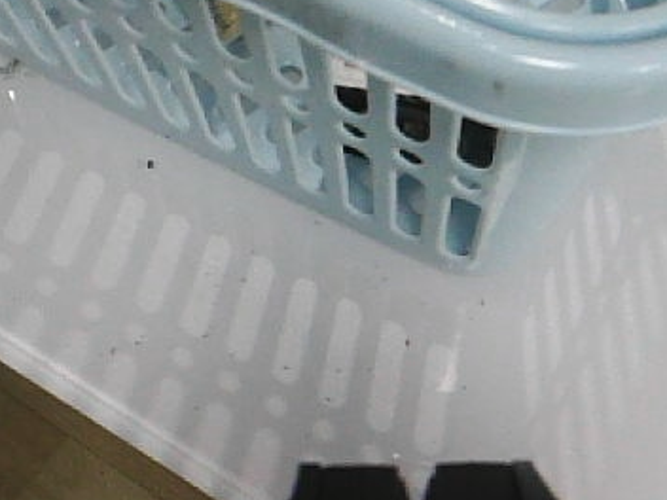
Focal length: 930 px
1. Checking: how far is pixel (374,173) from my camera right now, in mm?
About 291mm.
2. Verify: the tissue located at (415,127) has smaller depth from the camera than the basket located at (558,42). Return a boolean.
False
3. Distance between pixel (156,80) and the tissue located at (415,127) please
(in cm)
About 11.6cm.
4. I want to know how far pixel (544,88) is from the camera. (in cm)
About 17.8cm.
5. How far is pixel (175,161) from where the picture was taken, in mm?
About 383mm.
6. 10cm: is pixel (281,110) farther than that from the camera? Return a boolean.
True
